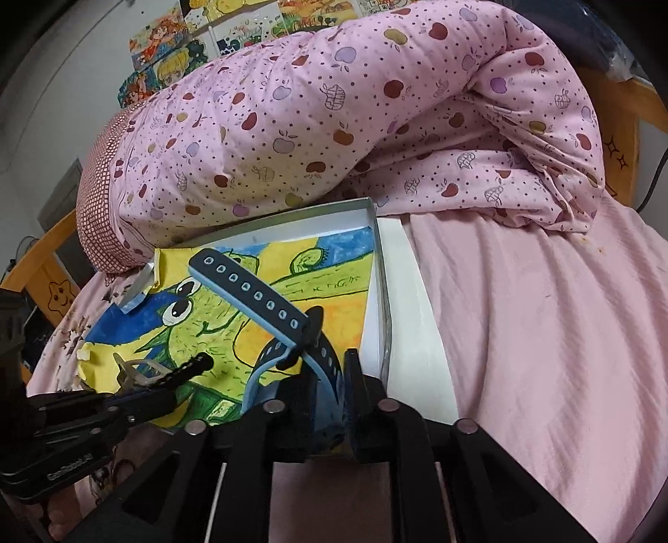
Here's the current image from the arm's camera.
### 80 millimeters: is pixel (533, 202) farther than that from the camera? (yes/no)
Yes.

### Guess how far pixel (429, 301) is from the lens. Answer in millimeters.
Approx. 190 millimeters.

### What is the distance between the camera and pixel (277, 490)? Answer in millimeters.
Approx. 115 millimeters.

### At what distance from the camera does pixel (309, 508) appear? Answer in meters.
Approx. 0.104 meters.

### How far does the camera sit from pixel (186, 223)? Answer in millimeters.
Approx. 290 millimeters.

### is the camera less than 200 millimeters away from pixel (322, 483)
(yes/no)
Yes.

